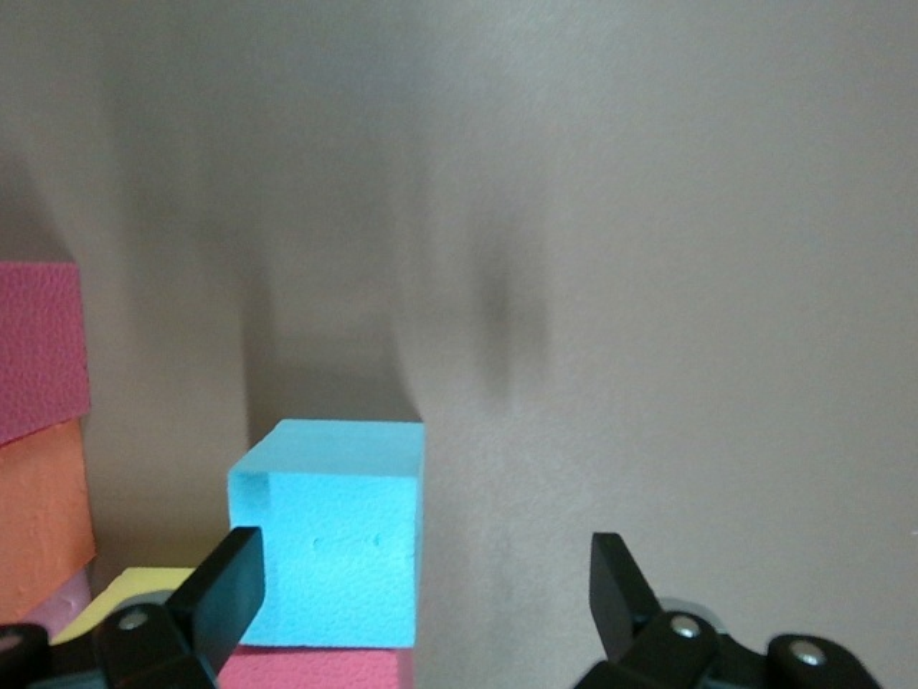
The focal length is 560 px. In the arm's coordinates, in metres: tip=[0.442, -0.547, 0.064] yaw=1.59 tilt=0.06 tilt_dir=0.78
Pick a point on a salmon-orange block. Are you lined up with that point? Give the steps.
Salmon-orange block: at (46, 534)
Where the gripper would land: (432, 477)
Gap right in the picture ≈ -0.144 m
Gap up in the picture ≈ -0.008 m
Picture right, in the arm's axes = (cos(yaw), sin(yaw)) = (cos(1.59), sin(1.59)) = (-0.019, 1.000)
Picture up, in the arm's axes = (-sin(yaw), cos(yaw)) = (-1.000, -0.019)
Move = gap right · picture right + gap up · picture up = -0.144 · (-0.019, 1.000) + (-0.008) · (-1.000, -0.019) = (0.011, -0.144) m
Target = tip + move = (0.442, -0.547) + (0.011, -0.144) = (0.453, -0.691) m
Distance to move = √(0.011² + (-0.144)²) = 0.144 m
Lined up (within 0.02 m)? 0.144 ≥ 0.02, so no
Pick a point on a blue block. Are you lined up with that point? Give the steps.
Blue block: at (330, 488)
Where the gripper would land: (432, 477)
Gap right in the picture ≈ -0.028 m
Gap up in the picture ≈ 0.023 m
Picture right, in the arm's axes = (cos(yaw), sin(yaw)) = (cos(1.59), sin(1.59)) = (-0.019, 1.000)
Picture up, in the arm's axes = (-sin(yaw), cos(yaw)) = (-1.000, -0.019)
Move = gap right · picture right + gap up · picture up = -0.028 · (-0.019, 1.000) + 0.023 · (-1.000, -0.019) = (-0.022, -0.028) m
Target = tip + move = (0.442, -0.547) + (-0.022, -0.028) = (0.420, -0.575) m
Distance to move = √((-0.022)² + (-0.028)²) = 0.036 m
Lined up (within 0.02 m)? 0.036 ≥ 0.02, so no
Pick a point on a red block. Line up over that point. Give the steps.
Red block: at (43, 340)
Where the gripper would land: (432, 477)
Gap right in the picture ≈ -0.138 m
Gap up in the picture ≈ 0.064 m
Picture right, in the arm's axes = (cos(yaw), sin(yaw)) = (cos(1.59), sin(1.59)) = (-0.019, 1.000)
Picture up, in the arm's axes = (-sin(yaw), cos(yaw)) = (-1.000, -0.019)
Move = gap right · picture right + gap up · picture up = -0.138 · (-0.019, 1.000) + 0.064 · (-1.000, -0.019) = (-0.061, -0.139) m
Target = tip + move = (0.442, -0.547) + (-0.061, -0.139) = (0.381, -0.686) m
Distance to move = √((-0.061)² + (-0.139)²) = 0.152 m
Lined up to begin with (within 0.02 m)? 0.152 ≥ 0.02, so no
